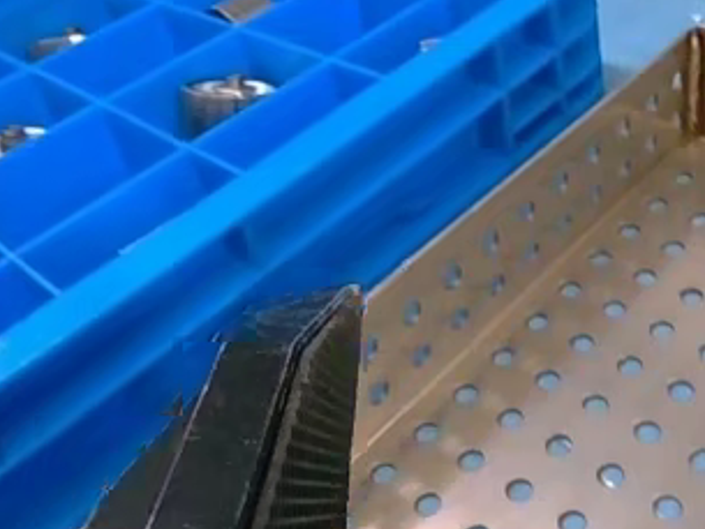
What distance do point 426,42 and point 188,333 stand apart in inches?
5.91

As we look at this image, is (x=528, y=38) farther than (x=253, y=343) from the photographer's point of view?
Yes

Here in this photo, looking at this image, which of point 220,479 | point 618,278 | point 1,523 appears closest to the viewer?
point 220,479

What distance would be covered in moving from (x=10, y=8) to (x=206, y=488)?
13.74 inches

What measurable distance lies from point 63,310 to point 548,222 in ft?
0.406

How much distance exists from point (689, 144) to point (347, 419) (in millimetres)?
220

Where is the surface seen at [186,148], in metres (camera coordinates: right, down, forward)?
(-0.048, -0.033, 0.272)

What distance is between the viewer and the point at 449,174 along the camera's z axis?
0.265 meters

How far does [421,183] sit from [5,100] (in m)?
0.165

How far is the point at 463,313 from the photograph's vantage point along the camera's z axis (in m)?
0.232

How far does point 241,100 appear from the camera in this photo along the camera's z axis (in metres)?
0.306

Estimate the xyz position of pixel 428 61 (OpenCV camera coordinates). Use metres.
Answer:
(0.020, -0.054, 0.245)

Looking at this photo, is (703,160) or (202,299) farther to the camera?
(703,160)

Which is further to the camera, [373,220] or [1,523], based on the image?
[373,220]

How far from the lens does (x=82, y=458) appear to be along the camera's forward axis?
0.693 feet

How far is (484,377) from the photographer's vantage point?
9.05 inches

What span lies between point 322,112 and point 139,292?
4.59 inches

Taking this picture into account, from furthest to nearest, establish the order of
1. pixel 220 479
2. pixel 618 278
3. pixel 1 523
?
pixel 618 278, pixel 1 523, pixel 220 479

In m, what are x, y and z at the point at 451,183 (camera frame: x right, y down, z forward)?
(0.029, -0.023, 0.268)

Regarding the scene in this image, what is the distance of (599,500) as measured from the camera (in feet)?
0.645

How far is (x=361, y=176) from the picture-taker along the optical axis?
240 mm

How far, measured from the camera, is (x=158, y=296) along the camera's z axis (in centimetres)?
20.6

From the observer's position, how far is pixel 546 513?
0.198m
